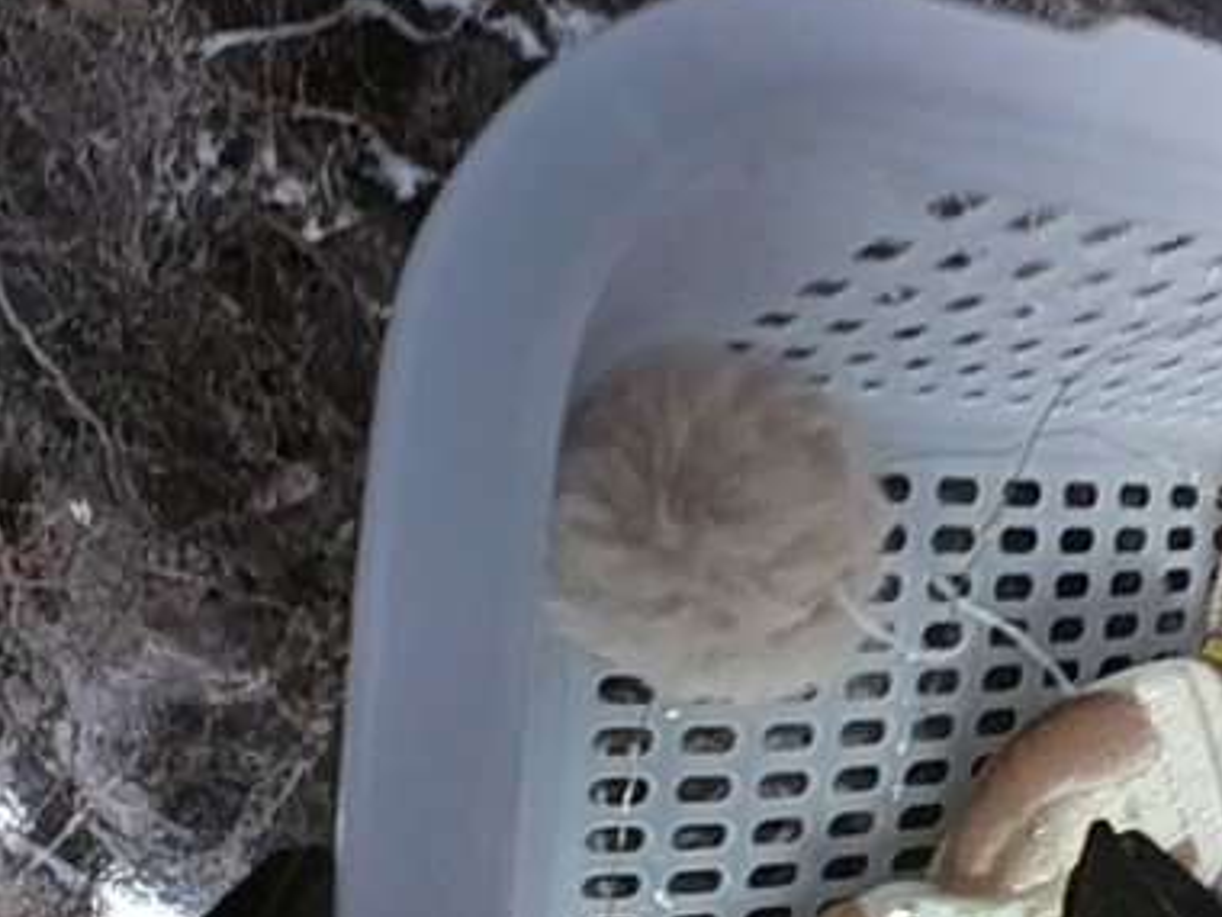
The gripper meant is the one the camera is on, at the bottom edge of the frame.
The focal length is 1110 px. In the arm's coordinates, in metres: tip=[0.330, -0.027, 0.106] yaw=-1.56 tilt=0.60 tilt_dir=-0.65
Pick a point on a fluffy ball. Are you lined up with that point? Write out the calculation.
Fluffy ball: at (696, 455)
Where the gripper would land, going straight down: (492, 665)
Gap right in the picture ≈ 0.022 m
Gap up in the picture ≈ 0.038 m
Picture right, in the arm's axes = (cos(yaw), sin(yaw)) = (cos(-1.56), sin(-1.56)) = (0.011, -1.000)
Picture up, in the arm's axes = (-sin(yaw), cos(yaw)) = (1.000, 0.011)
Move = gap right · picture right + gap up · picture up = 0.022 · (0.011, -1.000) + 0.038 · (1.000, 0.011) = (0.038, -0.022) m
New position = tip + move = (0.330, -0.027) + (0.038, -0.022) = (0.368, -0.049) m
Distance to move = √(0.038² + (-0.022)²) = 0.044 m
Lined up (within 0.02 m)? 0.044 ≥ 0.02, so no
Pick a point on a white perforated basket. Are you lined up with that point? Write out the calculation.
White perforated basket: at (966, 213)
Where the gripper would land, going straight down: (492, 665)
Gap right in the picture ≈ 0.032 m
Gap up in the picture ≈ 0.066 m
Picture right, in the arm's axes = (cos(yaw), sin(yaw)) = (cos(-1.56), sin(-1.56)) = (0.011, -1.000)
Picture up, in the arm's axes = (-sin(yaw), cos(yaw)) = (1.000, 0.011)
Move = gap right · picture right + gap up · picture up = 0.032 · (0.011, -1.000) + 0.066 · (1.000, 0.011) = (0.066, -0.031) m
New position = tip + move = (0.330, -0.027) + (0.066, -0.031) = (0.396, -0.058) m
Distance to move = √(0.066² + (-0.031)²) = 0.073 m
Lined up (within 0.02 m)? 0.073 ≥ 0.02, so no
